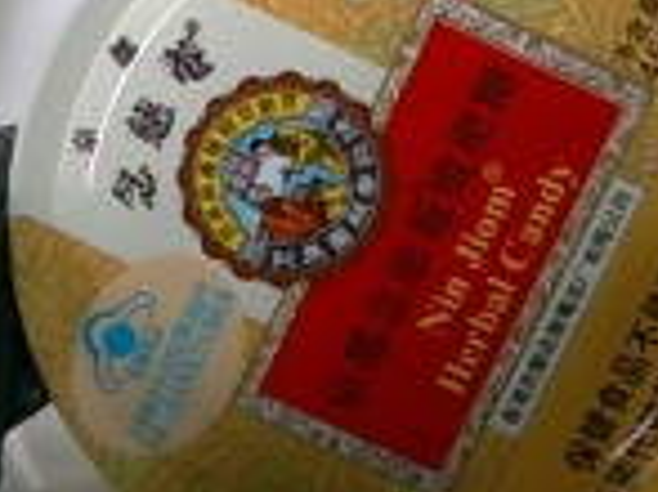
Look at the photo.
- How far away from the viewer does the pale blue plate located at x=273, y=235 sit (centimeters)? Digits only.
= Pale blue plate not found.
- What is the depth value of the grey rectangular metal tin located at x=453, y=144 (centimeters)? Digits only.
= Not in view.
- Tell me the distance from the viewpoint to pixel x=60, y=123. Answer in centimeters. Digits only.
= 8.2
- What's the camera depth reading for pixel x=427, y=279 (centimeters)? Digits only.
= 8.5
